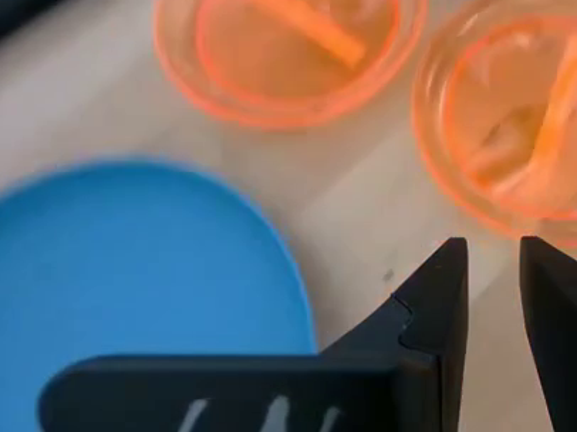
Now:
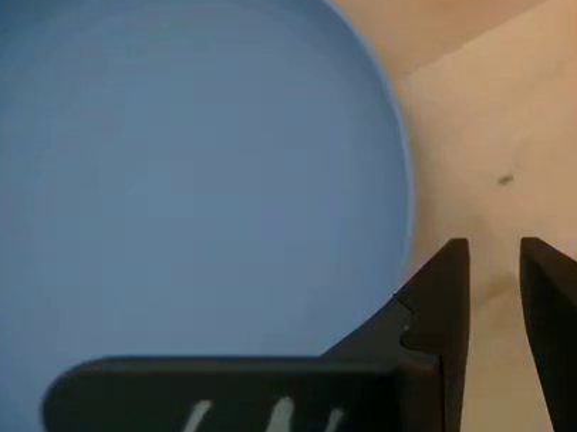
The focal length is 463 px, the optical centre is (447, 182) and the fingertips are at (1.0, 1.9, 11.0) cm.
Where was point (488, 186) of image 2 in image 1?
[376, 285]
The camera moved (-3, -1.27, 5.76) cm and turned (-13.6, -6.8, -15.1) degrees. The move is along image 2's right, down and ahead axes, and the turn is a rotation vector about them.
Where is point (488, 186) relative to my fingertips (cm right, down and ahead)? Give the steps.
Same point in image 1: (376, 285)
Lens distortion: small
With the camera's turn undone = (376, 285) rotated by (13.6, 6.8, 15.1) degrees = (423, 160)
Parallax in x = 423 - 488 = -65 px
Pixels from centre = 423 - 447 = -24 px
Depth = (focal length × move right - pixels from centre × move ahead) / parallax = (463 × (-3) - (-24) × 5.76) / (-65) = (-1389 - (-138.24)) / (-65) = -1250.76 / (-65) = 19.2 cm
Right of the camera = (x - centre x) × depth / focal length = (488 - 447) × 19.2 / 463 = 1.7 cm
Down from the camera = (y - centre y) × depth / focal length = (186 - 182) × 19.2 / 463 = 0.2 cm
From the fingertips = (right, down, depth) - fingertips = (1.7, 0.2, 19.2) - (1.0, 1.9, 11.0) = (0.7, -1.7, 8.2) cm
Between the fingers? no
